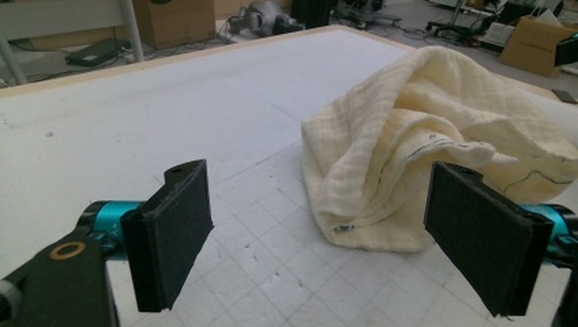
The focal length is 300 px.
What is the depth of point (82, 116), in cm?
27.1
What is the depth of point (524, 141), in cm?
17.5
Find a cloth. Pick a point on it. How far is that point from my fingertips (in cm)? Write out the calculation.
Where the fingertips would meet: at (316, 180), depth ≈ 11.2 cm
Cloth: at (454, 132), depth ≈ 16.6 cm
Forward = object depth − fingertip depth = 16.6 − 11.2 = 5.4 cm
Right of the fingertips ≈ 8.3 cm
Down from the fingertips ≈ -2.3 cm
Straight-line distance = √(forward² + right² + down²) = √(5.4² + 8.3² + (-2.3)²) = 10.2 cm
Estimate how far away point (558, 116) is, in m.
0.365
